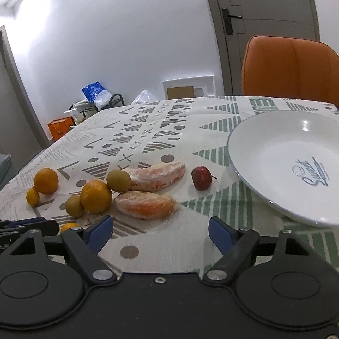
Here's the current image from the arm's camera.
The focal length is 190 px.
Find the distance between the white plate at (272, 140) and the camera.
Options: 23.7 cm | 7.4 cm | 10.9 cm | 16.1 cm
23.7 cm
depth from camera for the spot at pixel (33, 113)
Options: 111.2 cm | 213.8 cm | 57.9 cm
213.8 cm
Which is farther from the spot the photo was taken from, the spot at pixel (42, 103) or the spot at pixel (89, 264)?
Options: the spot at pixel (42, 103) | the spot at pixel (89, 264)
the spot at pixel (42, 103)
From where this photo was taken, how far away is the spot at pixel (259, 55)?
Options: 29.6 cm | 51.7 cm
51.7 cm
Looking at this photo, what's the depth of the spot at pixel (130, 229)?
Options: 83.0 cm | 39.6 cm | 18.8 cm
18.8 cm
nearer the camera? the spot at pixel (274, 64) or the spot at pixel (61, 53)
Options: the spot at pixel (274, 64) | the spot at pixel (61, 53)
the spot at pixel (274, 64)
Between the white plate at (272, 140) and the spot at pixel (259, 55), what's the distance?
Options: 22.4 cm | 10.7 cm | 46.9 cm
46.9 cm
